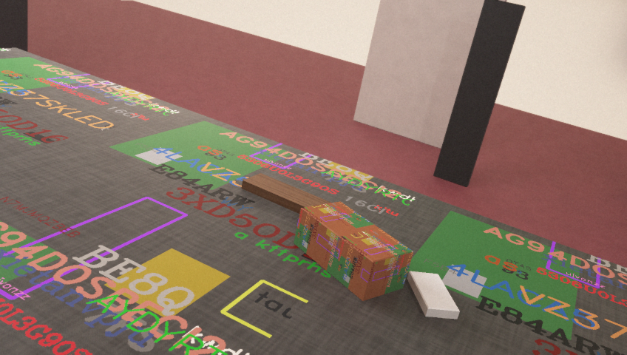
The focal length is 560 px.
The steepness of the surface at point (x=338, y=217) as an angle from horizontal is 0 degrees.
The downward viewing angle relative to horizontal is 22 degrees.
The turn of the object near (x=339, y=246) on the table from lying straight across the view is 52 degrees.
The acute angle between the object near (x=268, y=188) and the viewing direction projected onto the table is 64 degrees.
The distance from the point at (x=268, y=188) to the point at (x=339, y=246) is 15 cm.
